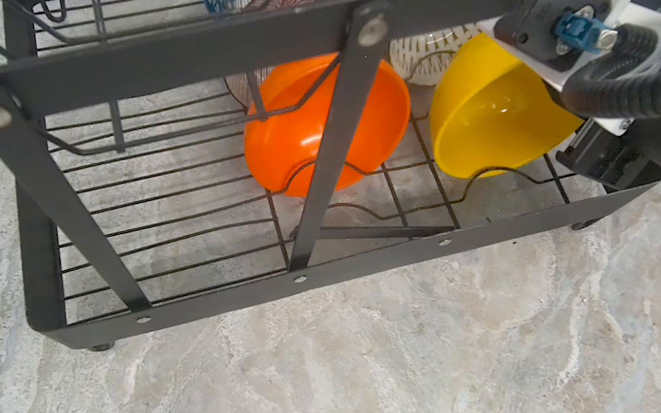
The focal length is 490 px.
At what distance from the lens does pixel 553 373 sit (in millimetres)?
355

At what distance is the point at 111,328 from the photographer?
27.2 cm

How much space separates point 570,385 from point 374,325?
0.140 m

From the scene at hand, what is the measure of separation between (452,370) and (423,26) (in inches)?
10.31

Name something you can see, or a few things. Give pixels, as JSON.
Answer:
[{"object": "orange bowl", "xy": [316, 130]}, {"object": "yellow bowl", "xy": [489, 121]}, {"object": "black wire dish rack", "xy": [345, 272]}]

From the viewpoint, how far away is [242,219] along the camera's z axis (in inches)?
14.21

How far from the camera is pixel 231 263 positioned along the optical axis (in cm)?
34.8

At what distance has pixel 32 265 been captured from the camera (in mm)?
265

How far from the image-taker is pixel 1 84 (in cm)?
10.5

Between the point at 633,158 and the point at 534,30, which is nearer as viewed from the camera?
the point at 534,30

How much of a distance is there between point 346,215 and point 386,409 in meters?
0.133

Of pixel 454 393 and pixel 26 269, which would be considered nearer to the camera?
pixel 26 269

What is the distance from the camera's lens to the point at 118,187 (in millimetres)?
356

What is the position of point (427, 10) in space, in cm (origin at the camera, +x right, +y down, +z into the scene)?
(2.5, -4.9, 13.7)

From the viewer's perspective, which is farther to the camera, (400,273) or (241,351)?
(400,273)

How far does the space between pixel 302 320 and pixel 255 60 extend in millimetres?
241

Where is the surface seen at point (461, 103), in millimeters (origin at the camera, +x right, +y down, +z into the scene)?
(81, -60, 323)

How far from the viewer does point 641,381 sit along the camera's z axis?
0.363 meters
